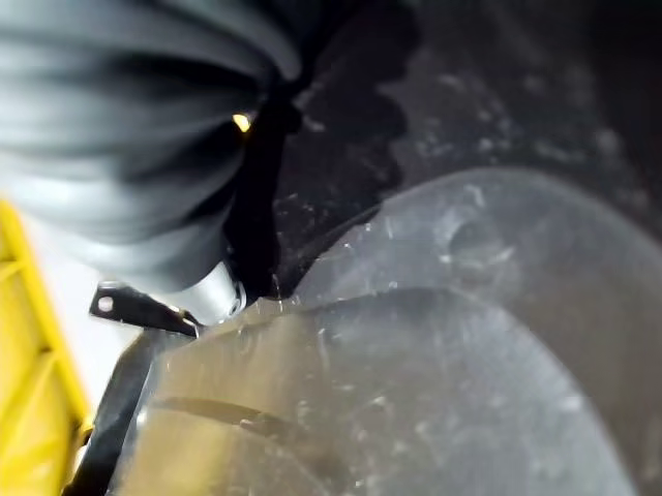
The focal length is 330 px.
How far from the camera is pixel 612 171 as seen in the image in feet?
0.214

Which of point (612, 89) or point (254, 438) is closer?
point (612, 89)

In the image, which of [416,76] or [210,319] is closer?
[416,76]

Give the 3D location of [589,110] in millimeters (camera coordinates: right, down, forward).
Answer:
(54, -30, 64)

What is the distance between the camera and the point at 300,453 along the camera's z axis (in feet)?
0.278

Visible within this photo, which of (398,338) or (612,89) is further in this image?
(398,338)

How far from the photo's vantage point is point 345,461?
0.262 ft

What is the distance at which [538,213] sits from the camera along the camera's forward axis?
0.074m

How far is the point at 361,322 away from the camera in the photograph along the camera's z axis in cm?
9.1

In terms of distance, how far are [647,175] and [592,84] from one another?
20 mm

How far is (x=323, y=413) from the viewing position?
0.087 meters

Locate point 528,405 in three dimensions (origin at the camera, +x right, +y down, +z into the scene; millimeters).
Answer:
(45, 30, 70)

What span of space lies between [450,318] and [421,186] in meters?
0.034

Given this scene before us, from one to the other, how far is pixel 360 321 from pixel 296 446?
3.7cm

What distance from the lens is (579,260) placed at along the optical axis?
0.070 m

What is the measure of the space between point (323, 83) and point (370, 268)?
47 millimetres

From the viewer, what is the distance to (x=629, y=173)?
64mm

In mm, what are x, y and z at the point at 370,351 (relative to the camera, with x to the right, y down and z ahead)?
(15, 24, 87)

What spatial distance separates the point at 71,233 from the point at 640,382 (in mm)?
110

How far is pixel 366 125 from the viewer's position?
76mm

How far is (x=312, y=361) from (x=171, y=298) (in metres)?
0.042
